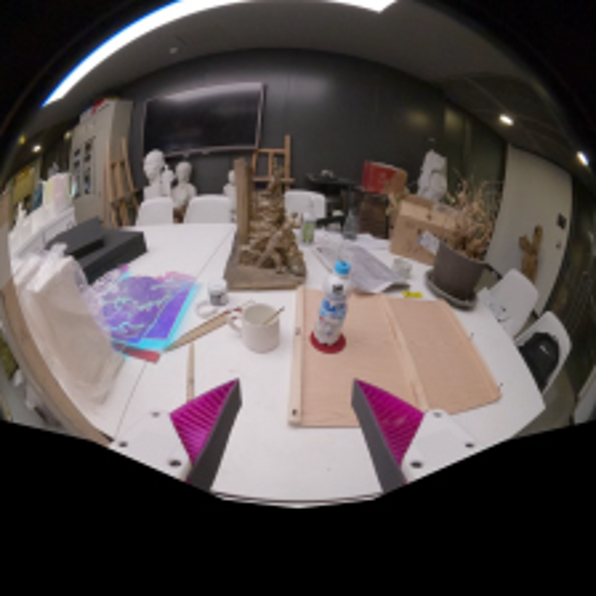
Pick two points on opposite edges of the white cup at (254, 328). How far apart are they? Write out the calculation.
Actual span ≈ 10.7 cm
Opposite edges: (254, 304), (254, 349)
Span in pixels = 349 − 304 = 45 px
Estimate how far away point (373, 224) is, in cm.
233.2
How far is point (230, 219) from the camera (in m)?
1.608
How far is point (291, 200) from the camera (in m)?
1.905
